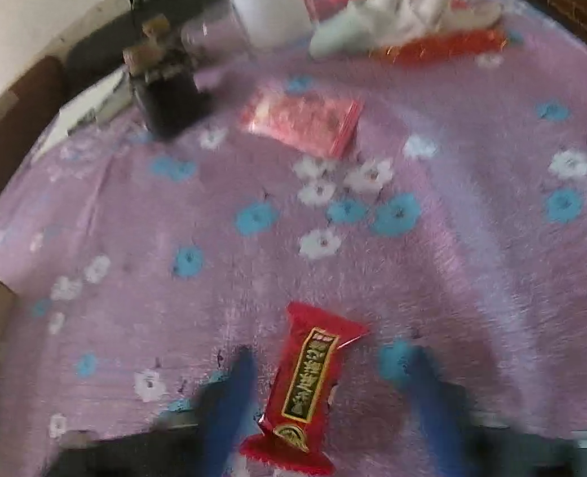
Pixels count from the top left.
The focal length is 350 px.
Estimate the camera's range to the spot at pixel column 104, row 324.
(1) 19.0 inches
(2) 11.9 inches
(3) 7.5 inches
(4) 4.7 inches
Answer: 3
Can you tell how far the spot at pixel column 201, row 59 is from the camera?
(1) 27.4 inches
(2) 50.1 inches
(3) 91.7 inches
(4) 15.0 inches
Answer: 4
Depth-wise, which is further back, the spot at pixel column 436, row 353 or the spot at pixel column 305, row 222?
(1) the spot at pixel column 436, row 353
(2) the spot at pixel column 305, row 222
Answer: 2
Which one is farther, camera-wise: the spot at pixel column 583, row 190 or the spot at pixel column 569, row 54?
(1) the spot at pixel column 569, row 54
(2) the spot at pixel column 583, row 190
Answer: 1
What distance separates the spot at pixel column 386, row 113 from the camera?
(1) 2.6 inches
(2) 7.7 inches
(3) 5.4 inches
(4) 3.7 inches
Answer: 2
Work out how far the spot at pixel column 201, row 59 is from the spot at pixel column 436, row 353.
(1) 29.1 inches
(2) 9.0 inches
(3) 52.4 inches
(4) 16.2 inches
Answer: 4
